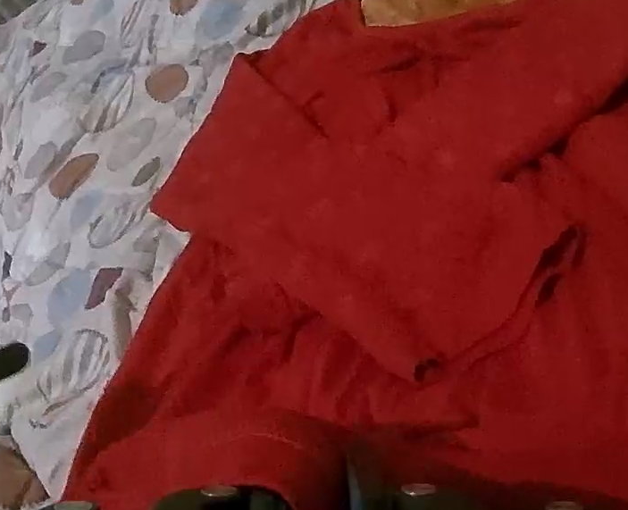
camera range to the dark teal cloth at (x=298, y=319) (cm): not in the image
